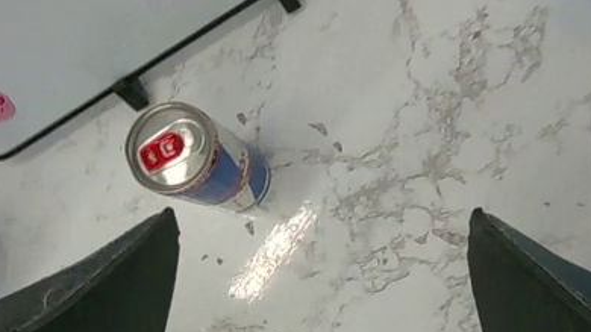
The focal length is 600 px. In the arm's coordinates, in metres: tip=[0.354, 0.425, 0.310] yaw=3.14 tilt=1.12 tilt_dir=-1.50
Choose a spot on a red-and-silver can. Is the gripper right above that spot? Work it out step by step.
Red-and-silver can: at (182, 155)
Where the gripper would land: (384, 270)
Gap right in the picture ≈ -0.101 m
Gap up in the picture ≈ 0.058 m
Picture right, in the arm's axes = (cos(yaw), sin(yaw)) = (cos(3.14), sin(3.14)) = (-1.000, 0.002)
Picture up, in the arm's axes = (-sin(yaw), cos(yaw)) = (-0.002, -1.000)
Move = gap right × picture right + gap up × picture up = -0.101 × (-1.000, 0.002) + 0.058 × (-0.002, -1.000) = (0.101, -0.058) m
Target = tip + move = (0.354, 0.425) + (0.101, -0.058) = (0.455, 0.367) m
Length of the move = √(0.101² + (-0.058)²) = 0.116 m
Lined up (within 0.02 m)? 0.116 ≥ 0.02, so no
